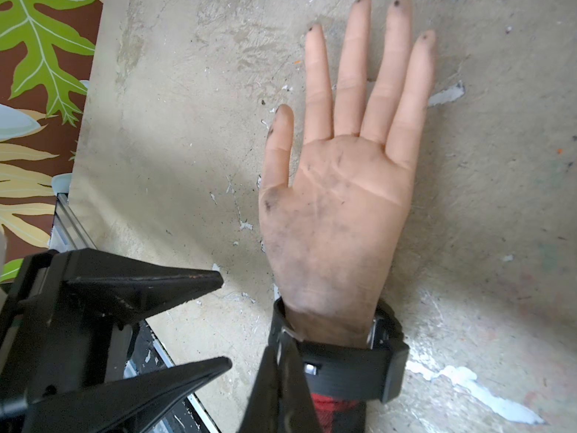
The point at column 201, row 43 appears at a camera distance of 27.6 cm.
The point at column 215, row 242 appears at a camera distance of 25.6 cm.
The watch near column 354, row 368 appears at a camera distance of 11.9 cm.
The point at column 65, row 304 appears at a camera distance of 12.4 cm.
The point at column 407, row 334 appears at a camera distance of 16.0 cm.
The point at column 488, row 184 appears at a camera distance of 14.2 cm.
